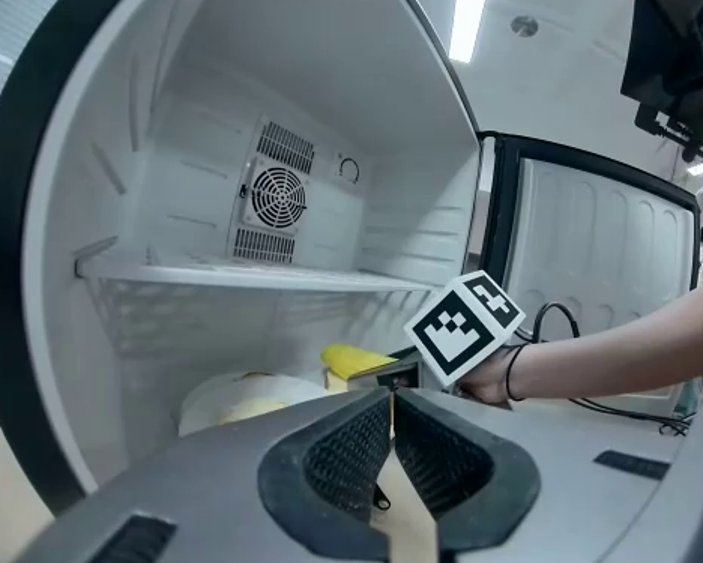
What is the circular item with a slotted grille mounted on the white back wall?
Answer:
A fan vent
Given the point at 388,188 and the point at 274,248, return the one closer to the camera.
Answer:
the point at 274,248
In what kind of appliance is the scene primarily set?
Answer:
An open refrigerator
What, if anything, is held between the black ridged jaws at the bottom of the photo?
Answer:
A flat, beige strip
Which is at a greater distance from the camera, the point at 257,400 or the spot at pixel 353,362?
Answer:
the spot at pixel 353,362
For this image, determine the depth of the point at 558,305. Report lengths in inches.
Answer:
approximately 9.1 inches
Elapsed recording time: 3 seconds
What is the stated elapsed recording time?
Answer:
The stated elapsed recording time is 3 seconds.
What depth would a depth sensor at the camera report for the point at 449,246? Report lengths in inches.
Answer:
approximately 12.1 inches
